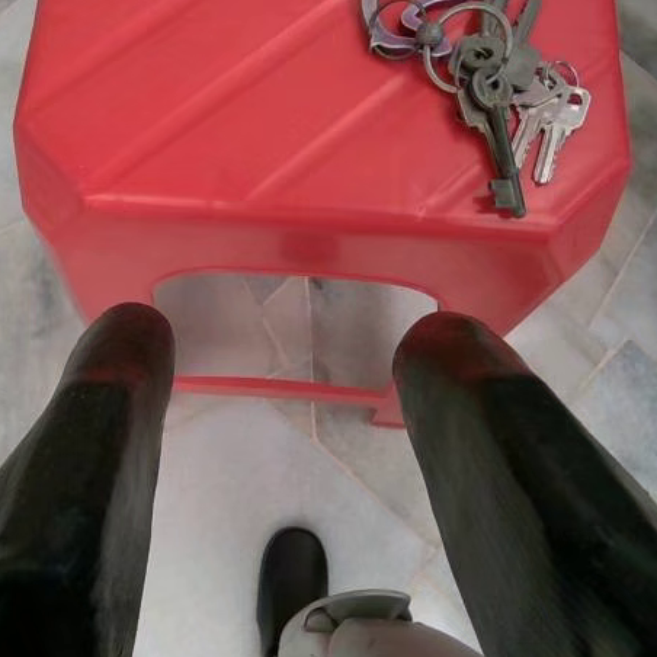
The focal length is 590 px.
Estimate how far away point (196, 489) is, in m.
0.627
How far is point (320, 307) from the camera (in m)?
0.676
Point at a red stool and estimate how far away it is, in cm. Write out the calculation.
Pixel: (212, 121)
Opposite edges: (16, 150), (628, 150)
Size in the image = 628 - 16 = 612 px
Physical size ≈ 24.6 cm
Depth = focal length × physical size / size in the image = 590 × 24.6 / 612 = 23.7 cm
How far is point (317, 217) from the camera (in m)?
0.224
